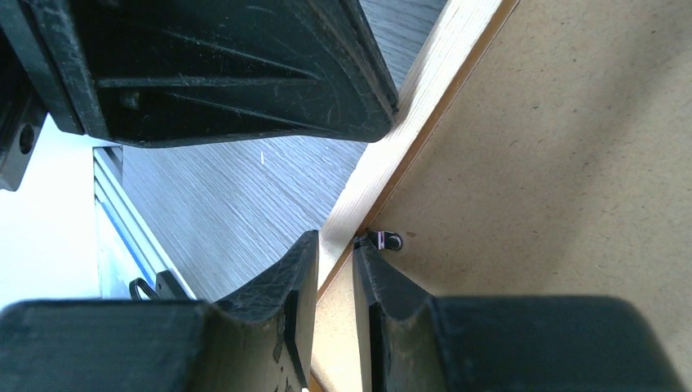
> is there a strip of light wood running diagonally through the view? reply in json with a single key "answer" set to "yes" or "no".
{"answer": "yes"}
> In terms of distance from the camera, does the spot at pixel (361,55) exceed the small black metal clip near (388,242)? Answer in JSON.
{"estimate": false}
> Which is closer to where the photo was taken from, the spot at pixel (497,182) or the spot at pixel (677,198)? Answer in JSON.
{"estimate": "spot at pixel (677,198)"}
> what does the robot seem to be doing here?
it seems to be picking up or placing a small dark shiny object beside a wooden edge on a brown board.
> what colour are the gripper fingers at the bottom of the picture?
black
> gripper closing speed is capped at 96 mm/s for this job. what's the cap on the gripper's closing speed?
96 mm/s
